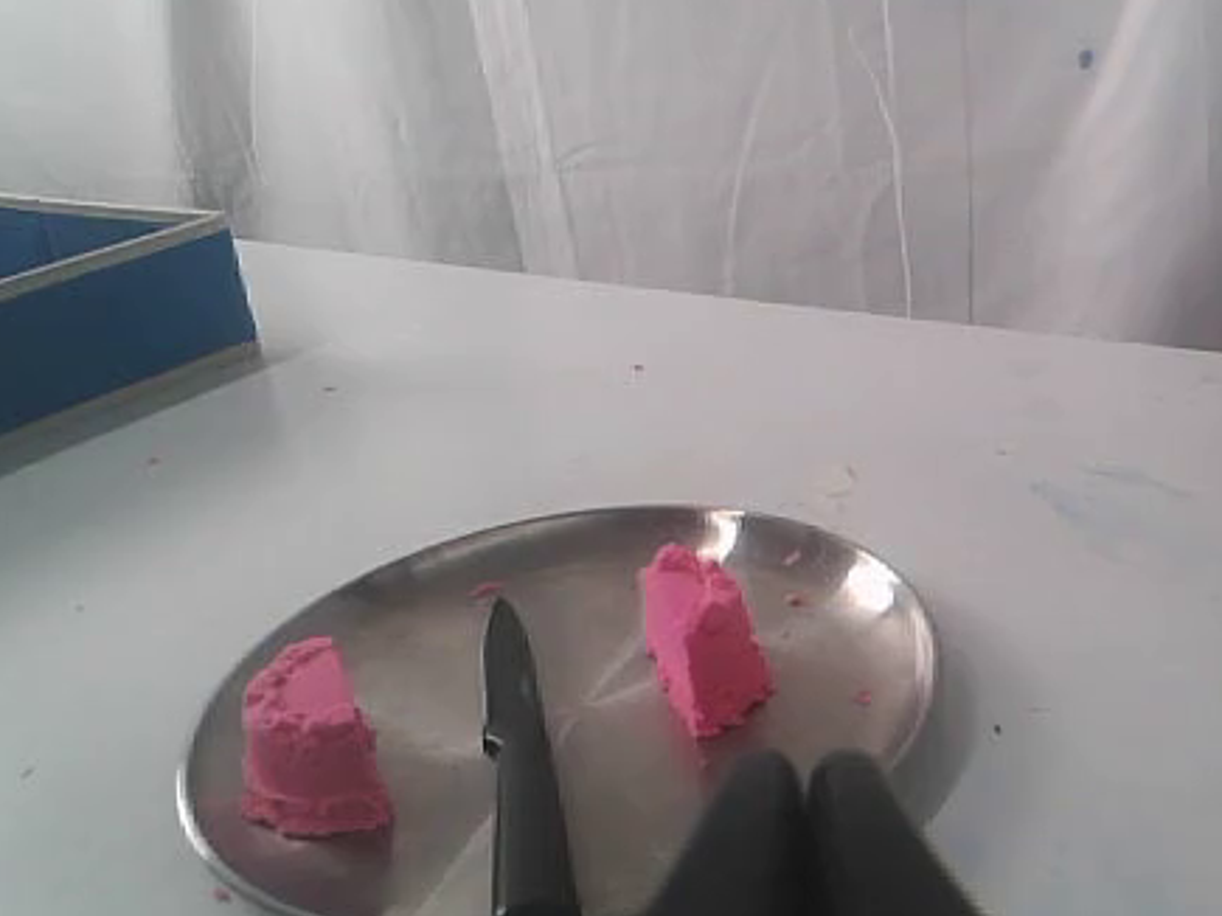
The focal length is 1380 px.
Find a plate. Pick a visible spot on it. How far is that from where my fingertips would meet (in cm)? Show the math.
Where the fingertips would meet: pixel (795, 870), depth ≈ 12.0 cm
Plate: pixel (846, 636), depth ≈ 49.2 cm
Forward = object depth − fingertip depth = 49.2 − 12.0 = 37.2 cm
Right of the fingertips ≈ 2.3 cm
Down from the fingertips ≈ 2.2 cm
Distance = √(forward² + right² + down²) = √(37.2² + 2.3² + 2.2²) = 37.3 cm
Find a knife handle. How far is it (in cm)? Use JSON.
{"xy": [535, 875], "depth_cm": 37.6}
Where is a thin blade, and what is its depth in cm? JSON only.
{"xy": [509, 672], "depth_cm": 47.0}
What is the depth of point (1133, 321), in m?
0.82
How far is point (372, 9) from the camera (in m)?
1.06
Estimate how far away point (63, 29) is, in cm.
127.2
